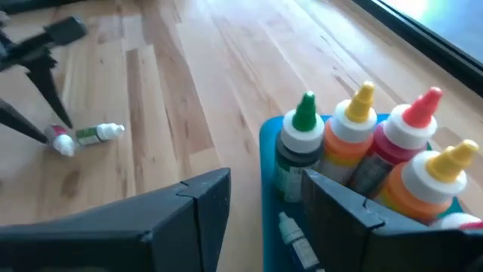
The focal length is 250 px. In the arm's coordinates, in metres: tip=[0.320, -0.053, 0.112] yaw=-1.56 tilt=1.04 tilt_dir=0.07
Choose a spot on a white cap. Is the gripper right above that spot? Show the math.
White cap: pixel (290, 230)
Going straight down, the gripper lands at: (273, 251)
Offset right in the picture ≈ 0.015 m
Offset up in the picture ≈ 0.010 m
Picture right, in the arm's axes = (cos(yaw), sin(yaw)) = (cos(-1.56), sin(-1.56)) = (0.011, -1.000)
Picture up, in the arm's axes = (-sin(yaw), cos(yaw)) = (1.000, 0.011)
Move = offset right × picture right + offset up × picture up = 0.015 × (0.011, -1.000) + 0.010 × (1.000, 0.011) = (0.010, -0.015) m
New position = tip + move = (0.320, -0.053) + (0.010, -0.015) = (0.330, -0.068) m
Length of the move = √(0.010² + (-0.015)²) = 0.018 m
Lined up (within 0.02 m)? 0.018 < 0.02, so yes
